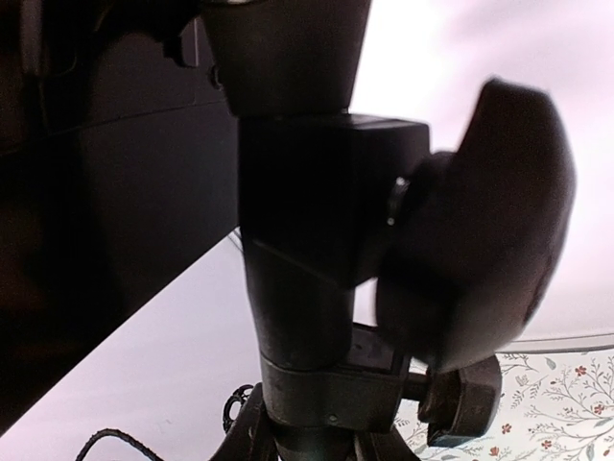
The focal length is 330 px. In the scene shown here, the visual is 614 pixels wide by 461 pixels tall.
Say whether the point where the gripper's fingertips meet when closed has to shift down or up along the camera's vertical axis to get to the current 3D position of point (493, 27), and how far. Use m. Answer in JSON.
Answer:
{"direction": "up", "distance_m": 0.255}

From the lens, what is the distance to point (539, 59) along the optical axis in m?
0.24

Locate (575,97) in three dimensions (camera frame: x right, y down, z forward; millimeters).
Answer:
(270, -133, 236)

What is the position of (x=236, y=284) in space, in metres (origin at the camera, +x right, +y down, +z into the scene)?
(-0.176, 0.136, 0.781)

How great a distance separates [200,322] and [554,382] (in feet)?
2.35

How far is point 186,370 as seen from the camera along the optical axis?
0.66 meters

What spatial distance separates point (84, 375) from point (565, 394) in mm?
869

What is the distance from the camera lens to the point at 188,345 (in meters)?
0.68

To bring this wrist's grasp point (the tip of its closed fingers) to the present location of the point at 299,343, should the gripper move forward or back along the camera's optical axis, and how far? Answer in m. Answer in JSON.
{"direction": "back", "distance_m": 0.036}

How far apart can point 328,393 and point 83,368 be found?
2.323 ft

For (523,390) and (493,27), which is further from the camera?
(523,390)

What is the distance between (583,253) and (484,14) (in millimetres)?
316

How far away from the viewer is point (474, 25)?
0.863ft

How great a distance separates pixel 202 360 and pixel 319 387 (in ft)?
2.39

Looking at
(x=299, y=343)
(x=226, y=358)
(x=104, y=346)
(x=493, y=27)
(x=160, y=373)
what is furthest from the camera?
(x=226, y=358)

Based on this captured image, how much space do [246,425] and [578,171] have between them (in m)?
0.40

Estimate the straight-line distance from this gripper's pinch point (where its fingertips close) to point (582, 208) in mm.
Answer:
392

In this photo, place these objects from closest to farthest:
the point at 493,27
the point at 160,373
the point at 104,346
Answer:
the point at 493,27 → the point at 104,346 → the point at 160,373

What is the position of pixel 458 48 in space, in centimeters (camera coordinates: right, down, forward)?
(16.1, -19.4, 29.0)

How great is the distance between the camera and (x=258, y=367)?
77.0 cm

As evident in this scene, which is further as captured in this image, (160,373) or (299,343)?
(160,373)

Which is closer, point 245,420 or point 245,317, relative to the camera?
point 245,420

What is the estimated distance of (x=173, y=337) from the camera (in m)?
0.66

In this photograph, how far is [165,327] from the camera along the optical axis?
2.152ft

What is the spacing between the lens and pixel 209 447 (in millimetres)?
642

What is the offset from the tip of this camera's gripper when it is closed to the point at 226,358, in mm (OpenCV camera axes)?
(-197, 258, 632)

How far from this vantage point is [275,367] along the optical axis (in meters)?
0.06
